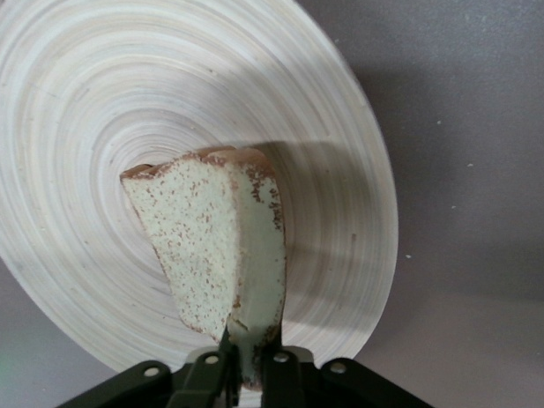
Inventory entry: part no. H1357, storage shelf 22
Is the plate at pixel column 82, row 127 nearer to the camera than the toast at pixel column 214, row 250, or the other way round? Format: JSON
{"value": "toast"}
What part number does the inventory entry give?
The part number given is H1357.
Could you work out the distance between the plate at pixel column 82, row 127 and the toast at pixel column 214, row 250? In cm, please. Format: JSON
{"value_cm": 14.6}
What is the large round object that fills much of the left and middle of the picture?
A pale plate with a swirled pattern
Camera distance of point column 309, row 84? In cm, please. Format: JSON
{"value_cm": 15.3}
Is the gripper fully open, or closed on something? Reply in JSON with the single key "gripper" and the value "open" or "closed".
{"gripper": "closed"}
Does point column 121, row 262 or point column 415, row 402 sit farther from the camera? Format: JSON
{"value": "point column 121, row 262"}
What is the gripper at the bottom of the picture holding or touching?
A slice of bread
